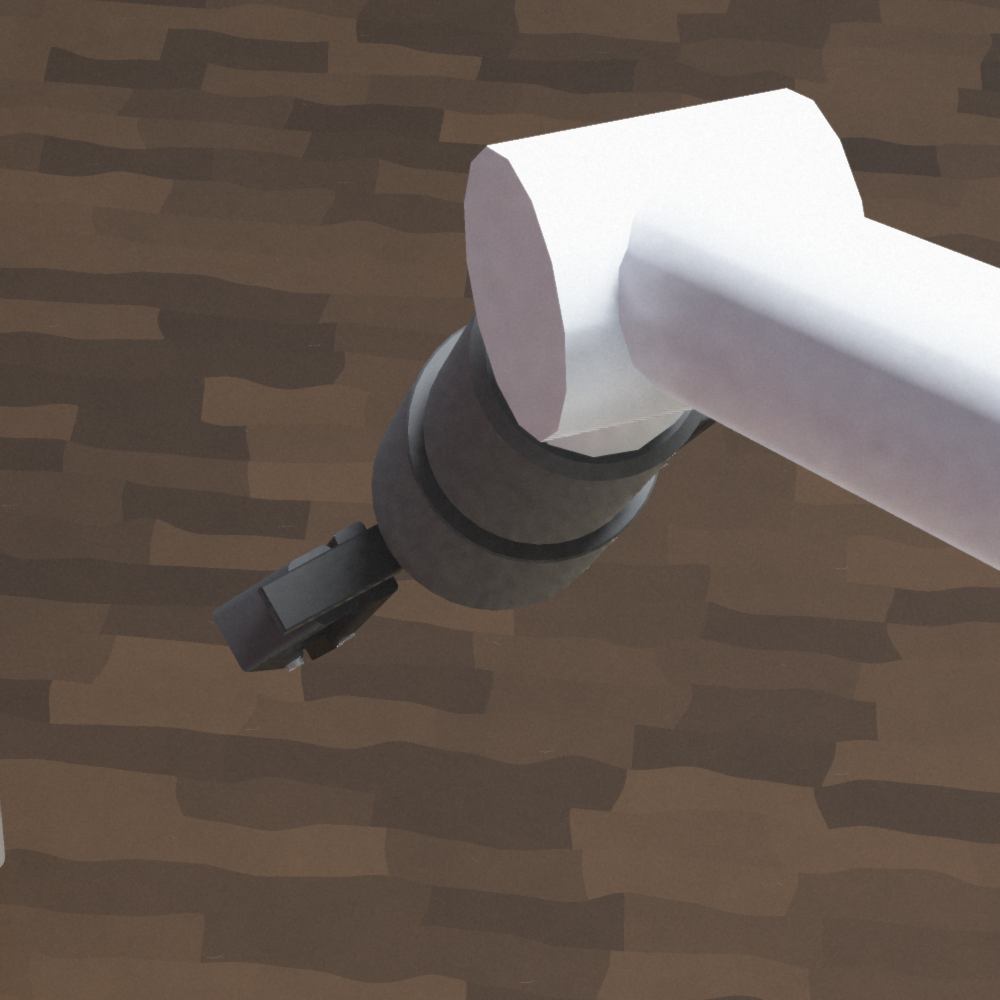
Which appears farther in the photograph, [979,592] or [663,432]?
[979,592]

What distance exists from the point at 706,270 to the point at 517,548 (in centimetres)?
19.9

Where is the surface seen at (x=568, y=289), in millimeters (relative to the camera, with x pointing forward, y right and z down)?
(649, 12, -38)

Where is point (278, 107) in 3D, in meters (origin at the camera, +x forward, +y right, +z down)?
(2.757, -0.169, -0.300)

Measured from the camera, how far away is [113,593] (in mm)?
2368

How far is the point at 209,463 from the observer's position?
2463 mm

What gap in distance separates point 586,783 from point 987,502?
68.34 inches

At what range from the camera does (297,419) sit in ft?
8.200

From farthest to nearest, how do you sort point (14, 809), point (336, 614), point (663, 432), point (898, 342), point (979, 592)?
point (979, 592)
point (14, 809)
point (336, 614)
point (663, 432)
point (898, 342)

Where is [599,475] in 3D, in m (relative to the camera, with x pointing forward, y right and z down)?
(0.748, 0.021, -0.005)

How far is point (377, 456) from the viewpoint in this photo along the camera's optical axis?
86.9cm

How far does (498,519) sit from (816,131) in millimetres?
159

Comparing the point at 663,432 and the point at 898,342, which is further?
the point at 663,432

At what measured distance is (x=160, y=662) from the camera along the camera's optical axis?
7.626 ft

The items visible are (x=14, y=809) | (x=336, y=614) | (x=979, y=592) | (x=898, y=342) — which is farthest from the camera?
(x=979, y=592)

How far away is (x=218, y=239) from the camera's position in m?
2.639

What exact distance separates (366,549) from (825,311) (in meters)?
0.300

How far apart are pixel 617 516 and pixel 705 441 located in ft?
5.521

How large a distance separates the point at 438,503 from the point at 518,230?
0.522ft

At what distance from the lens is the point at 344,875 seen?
2.199m

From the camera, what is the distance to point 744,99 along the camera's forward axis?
68.4 centimetres

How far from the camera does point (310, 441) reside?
2483 mm

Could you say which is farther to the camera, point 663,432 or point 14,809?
point 14,809
